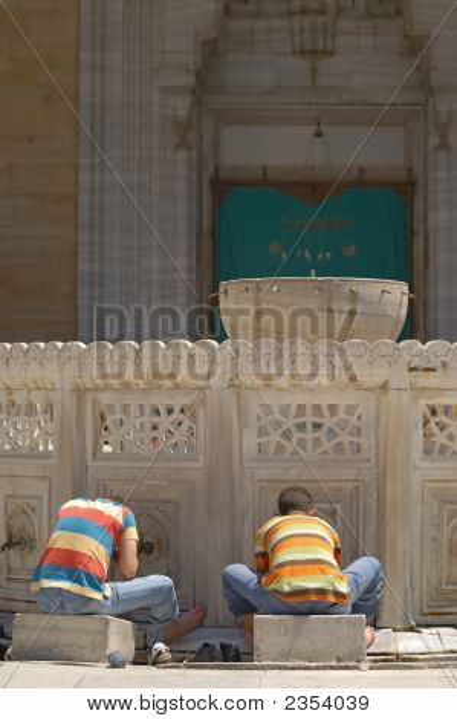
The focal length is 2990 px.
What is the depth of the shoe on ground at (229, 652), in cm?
1547.7
